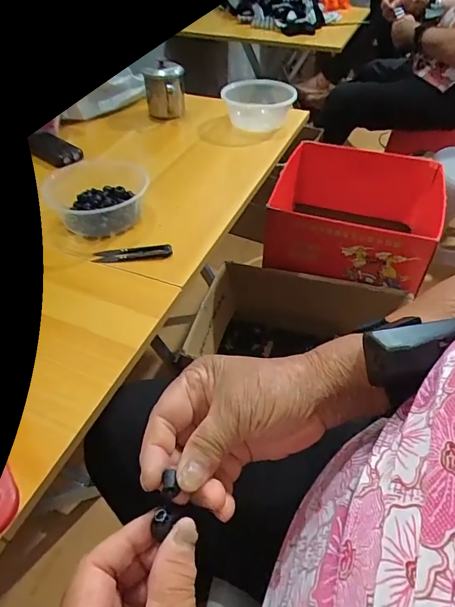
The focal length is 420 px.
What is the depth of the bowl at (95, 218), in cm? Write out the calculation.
Opposite edges: (41, 189), (147, 189)
True span ≈ 15.4 cm
Apparent span = 147 − 41 = 106 px
Distance = focal length × true span ÷ apparent span = 420 × 15.4 ÷ 106 = 61.0 cm
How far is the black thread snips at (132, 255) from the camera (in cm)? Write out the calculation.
Opposite edges: (92, 258), (172, 251)
True span ≈ 10.4 cm
Apparent span = √((172 − 92)² + (258 − 251)²) = 80 px
Distance = focal length × true span ÷ apparent span = 420 × 10.4 ÷ 80 = 54.6 cm
